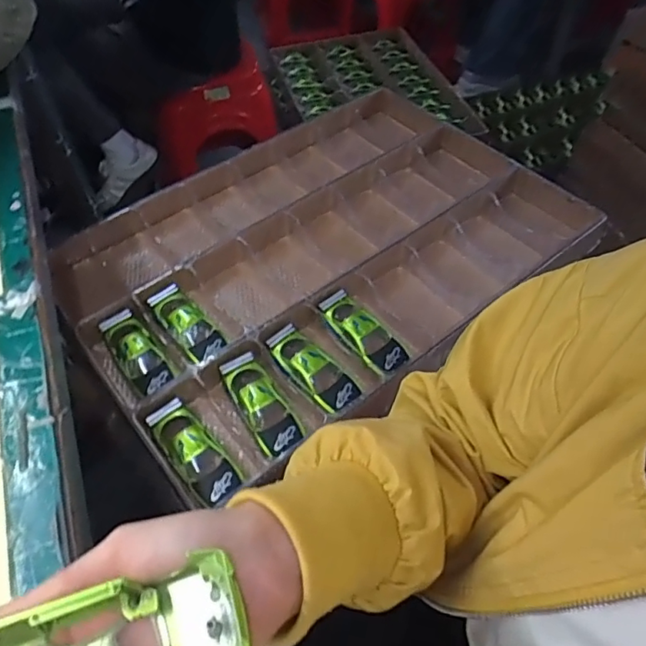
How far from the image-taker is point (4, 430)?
16.52 inches

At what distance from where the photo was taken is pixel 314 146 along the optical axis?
0.936 m

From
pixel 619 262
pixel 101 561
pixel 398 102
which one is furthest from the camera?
pixel 398 102

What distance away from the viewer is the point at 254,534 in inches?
9.70

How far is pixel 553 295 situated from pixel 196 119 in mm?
1277

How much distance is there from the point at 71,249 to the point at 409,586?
661 mm

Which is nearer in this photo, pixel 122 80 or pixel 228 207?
pixel 228 207

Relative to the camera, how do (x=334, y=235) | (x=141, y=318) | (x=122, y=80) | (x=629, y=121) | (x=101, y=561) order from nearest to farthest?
(x=101, y=561), (x=141, y=318), (x=334, y=235), (x=629, y=121), (x=122, y=80)

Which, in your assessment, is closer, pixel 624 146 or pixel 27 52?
pixel 27 52

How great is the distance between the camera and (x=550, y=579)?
0.248m

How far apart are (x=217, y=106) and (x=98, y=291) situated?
77.6 centimetres

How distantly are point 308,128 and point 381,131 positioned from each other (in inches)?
5.33

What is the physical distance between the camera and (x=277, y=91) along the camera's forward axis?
5.822 ft

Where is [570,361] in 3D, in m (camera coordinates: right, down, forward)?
(0.123, 0.019, 0.278)

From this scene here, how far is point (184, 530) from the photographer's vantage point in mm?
241

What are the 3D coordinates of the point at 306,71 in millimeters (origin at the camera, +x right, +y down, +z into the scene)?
(-52, -784, 1741)

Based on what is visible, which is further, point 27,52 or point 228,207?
point 27,52

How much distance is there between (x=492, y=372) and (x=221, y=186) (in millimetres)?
655

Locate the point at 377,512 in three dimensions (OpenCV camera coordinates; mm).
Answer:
(28, 96, 284)

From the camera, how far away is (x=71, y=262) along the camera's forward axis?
0.789 m

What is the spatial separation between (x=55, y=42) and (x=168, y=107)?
11.55 inches

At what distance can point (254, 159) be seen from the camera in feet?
2.919

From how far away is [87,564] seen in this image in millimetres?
228
